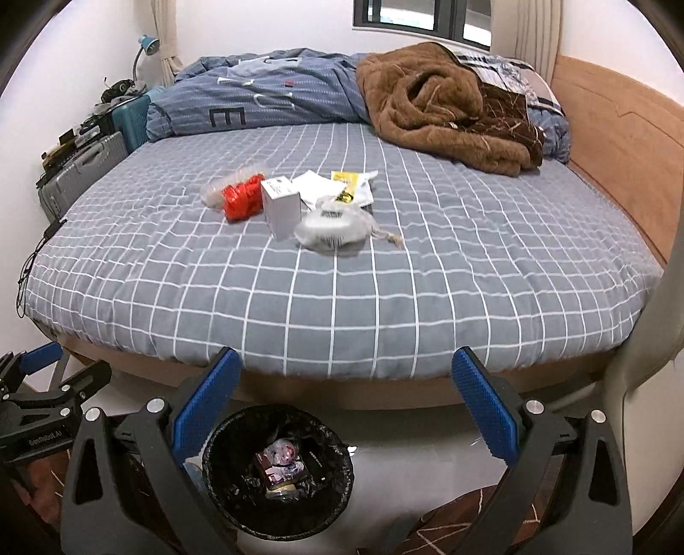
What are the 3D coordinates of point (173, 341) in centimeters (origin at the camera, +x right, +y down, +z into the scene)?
(-21.7, 7.8, 26.8)

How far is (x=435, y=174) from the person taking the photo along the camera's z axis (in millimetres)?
568

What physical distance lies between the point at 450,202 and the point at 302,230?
30.6 cm

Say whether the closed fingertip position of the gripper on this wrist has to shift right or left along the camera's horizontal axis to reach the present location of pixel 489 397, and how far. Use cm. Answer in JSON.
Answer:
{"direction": "right", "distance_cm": 4.7}

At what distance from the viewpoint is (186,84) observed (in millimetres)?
728

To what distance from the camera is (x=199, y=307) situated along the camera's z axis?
28.6 cm

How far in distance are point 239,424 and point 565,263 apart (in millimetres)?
691

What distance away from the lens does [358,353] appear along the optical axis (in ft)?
0.917

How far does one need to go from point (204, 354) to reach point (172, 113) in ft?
3.543

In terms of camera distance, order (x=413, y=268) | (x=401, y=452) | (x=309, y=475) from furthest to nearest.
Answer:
(x=401, y=452) > (x=309, y=475) > (x=413, y=268)

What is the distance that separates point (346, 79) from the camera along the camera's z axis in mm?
761

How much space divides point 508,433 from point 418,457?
2.298 ft

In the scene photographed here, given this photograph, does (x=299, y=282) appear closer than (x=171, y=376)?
Yes

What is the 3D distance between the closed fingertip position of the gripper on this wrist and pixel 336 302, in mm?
167

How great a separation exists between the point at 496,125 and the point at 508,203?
0.327m

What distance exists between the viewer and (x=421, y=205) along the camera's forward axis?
18.02 inches

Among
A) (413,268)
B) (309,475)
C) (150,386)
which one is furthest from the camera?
(150,386)

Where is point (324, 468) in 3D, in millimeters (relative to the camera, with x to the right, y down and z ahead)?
(-59, 456, 512)

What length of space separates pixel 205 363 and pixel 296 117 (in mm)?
890

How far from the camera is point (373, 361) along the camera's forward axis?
0.282 meters

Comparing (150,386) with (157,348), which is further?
(150,386)

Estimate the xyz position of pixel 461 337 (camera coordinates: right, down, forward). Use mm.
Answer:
(132, 70, 285)

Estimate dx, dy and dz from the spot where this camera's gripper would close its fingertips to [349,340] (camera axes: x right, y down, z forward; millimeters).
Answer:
(0, 31, 151)

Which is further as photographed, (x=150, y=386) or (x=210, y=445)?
(x=150, y=386)

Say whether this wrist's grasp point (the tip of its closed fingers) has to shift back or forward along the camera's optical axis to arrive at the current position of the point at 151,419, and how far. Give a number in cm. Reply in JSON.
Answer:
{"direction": "back", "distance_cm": 7.5}

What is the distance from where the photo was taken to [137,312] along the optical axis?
0.279 metres

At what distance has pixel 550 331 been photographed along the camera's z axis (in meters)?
0.282
